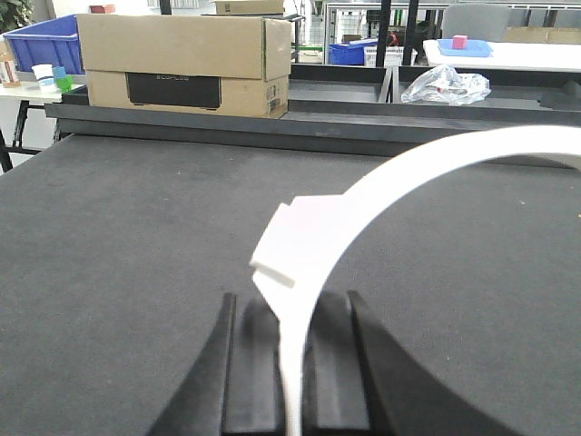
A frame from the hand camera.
**Estimate the camera's range to the cardboard box at pixel column 185, row 60.**
111.0 centimetres

**At which pixel can you see a blue bin, and how far away, in cm?**
column 41, row 41, 187.3 centimetres

**From the camera, how far is pixel column 217, row 19?**
103.9 centimetres

**Where in the image can you see a crumpled plastic bag?**
column 444, row 84

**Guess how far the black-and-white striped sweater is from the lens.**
no black-and-white striped sweater in view

